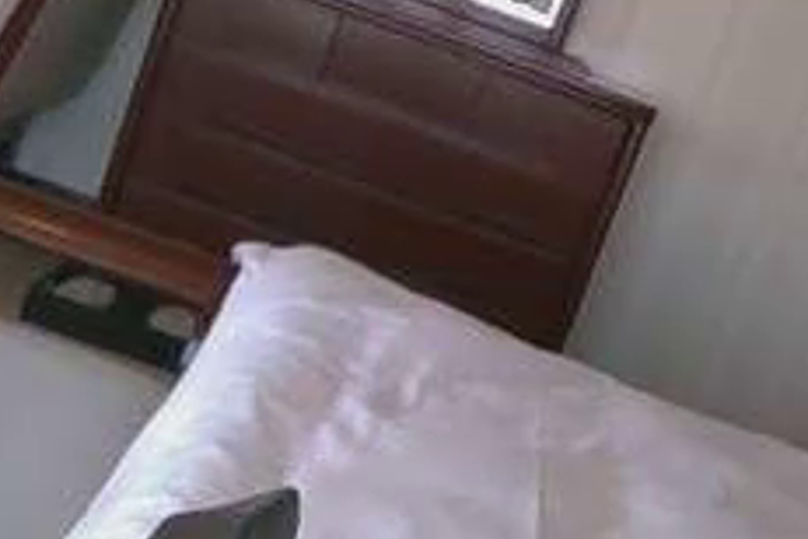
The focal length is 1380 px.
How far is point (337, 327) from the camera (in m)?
1.543
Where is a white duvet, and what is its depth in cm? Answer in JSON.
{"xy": [491, 488], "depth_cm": 122.6}
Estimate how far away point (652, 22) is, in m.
3.677
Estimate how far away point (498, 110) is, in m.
3.230
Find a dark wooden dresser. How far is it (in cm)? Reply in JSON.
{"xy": [337, 113], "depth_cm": 321.4}
